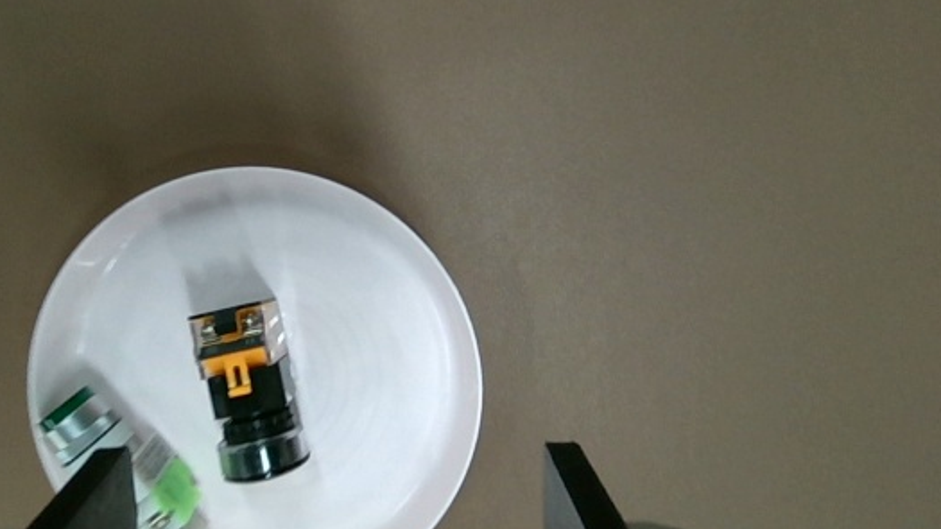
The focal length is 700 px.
the switch at pixel <244, 390> lateral offset:
Left 4.0 cm.
sideways offset of the pink plate at pixel <362, 398> from fingertips:
Right 0.3 cm.
